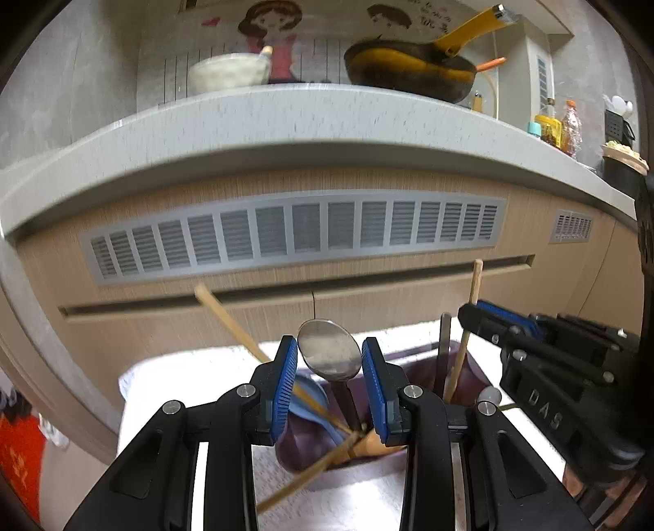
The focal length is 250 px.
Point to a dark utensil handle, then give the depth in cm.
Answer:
(444, 343), 21.4 cm

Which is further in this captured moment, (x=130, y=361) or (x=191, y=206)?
(x=130, y=361)

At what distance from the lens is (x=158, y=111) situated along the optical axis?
0.147 meters

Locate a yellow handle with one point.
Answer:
(471, 32)

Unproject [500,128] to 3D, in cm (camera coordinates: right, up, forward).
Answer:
(20.9, 18.0, 21.2)

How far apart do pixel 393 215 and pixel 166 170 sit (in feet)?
0.828

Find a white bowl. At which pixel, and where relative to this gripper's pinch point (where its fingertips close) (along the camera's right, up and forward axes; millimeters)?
[227, 74], offset (-119, 274, 77)

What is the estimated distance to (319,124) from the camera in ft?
0.624

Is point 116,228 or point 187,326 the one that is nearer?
point 116,228

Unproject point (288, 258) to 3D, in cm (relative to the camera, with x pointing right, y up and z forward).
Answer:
(-4.4, 2.0, 27.9)

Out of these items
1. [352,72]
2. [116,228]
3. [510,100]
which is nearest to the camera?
[116,228]

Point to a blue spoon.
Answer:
(316, 389)

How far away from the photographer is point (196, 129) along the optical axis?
16.8cm

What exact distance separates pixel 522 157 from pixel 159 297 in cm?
51.3

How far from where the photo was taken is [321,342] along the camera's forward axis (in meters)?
0.132

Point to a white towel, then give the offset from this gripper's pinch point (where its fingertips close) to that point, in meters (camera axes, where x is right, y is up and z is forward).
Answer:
(172,376), offset (-0.222, -0.108, 0.158)

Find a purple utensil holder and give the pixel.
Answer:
[462,376]

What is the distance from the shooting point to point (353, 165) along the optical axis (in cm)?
23.9

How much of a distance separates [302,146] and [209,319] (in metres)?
0.241

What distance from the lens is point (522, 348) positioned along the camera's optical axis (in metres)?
0.097

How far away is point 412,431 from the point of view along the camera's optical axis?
61mm

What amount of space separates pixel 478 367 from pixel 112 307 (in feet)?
1.538

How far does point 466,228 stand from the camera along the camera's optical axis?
12.12 inches
